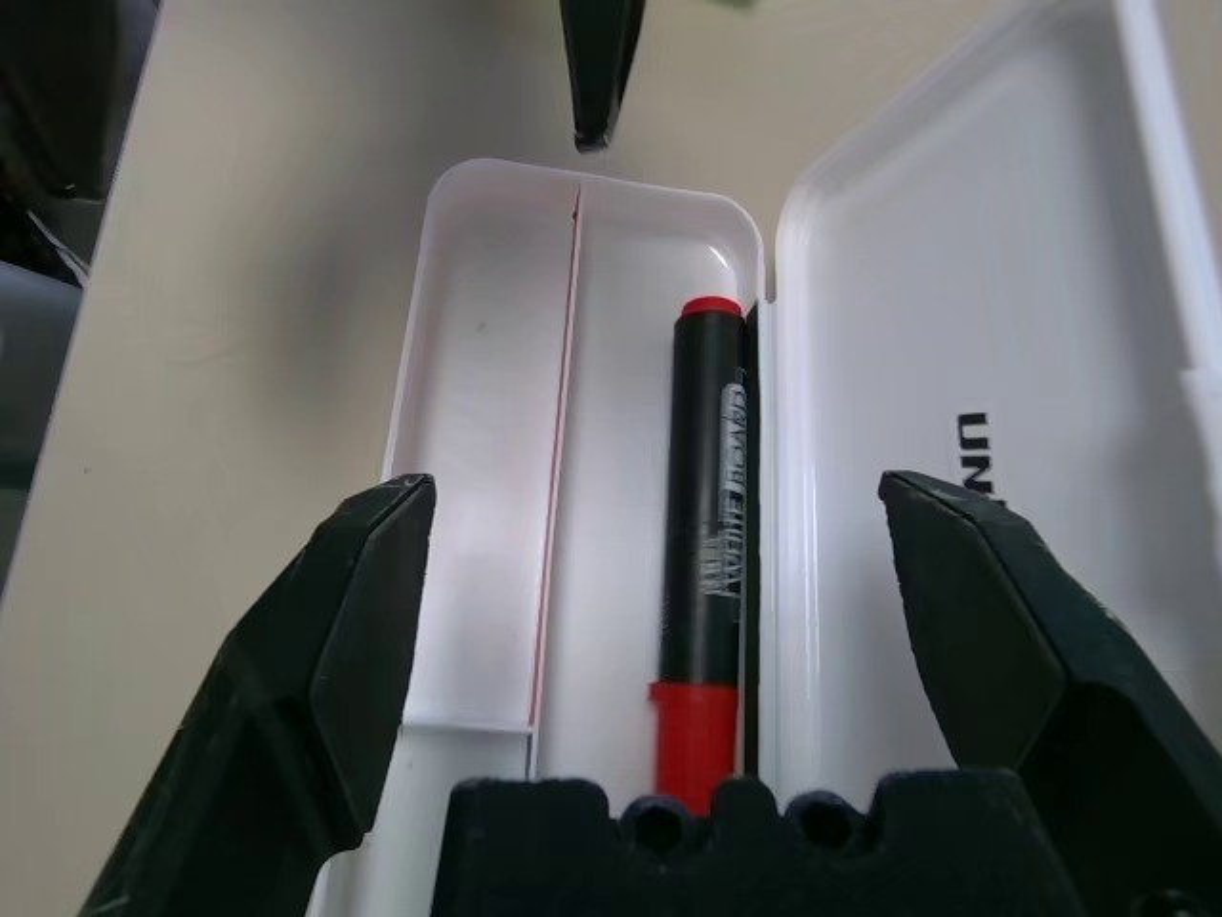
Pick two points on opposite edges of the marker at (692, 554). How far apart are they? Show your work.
True size ≈ 1.7 cm
Edges: (665, 553), (743, 556)
Size in the image = √((743 - 665)² + (556 - 553)²) = 78 px
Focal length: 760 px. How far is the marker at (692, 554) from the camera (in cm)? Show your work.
Distance = focal length × true size / size in the image = 760 × 1.7 / 78 = 16.6 cm
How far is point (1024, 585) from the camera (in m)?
0.085
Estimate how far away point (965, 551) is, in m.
0.094
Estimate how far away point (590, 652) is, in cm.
16.5
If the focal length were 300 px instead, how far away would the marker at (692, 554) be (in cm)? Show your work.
Distance = focal length × true size / size in the image = 300 × 1.7 / 78 = 6.5 cm
